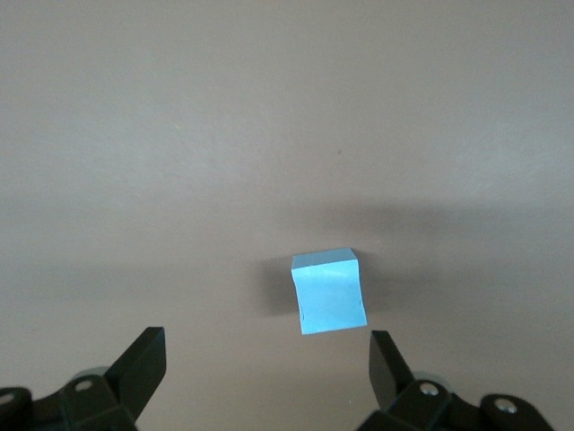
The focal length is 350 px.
[INFO] required lateral move for the blue block: right
[INFO] the blue block forward distance from tips along the tool axis: 14.8 centimeters
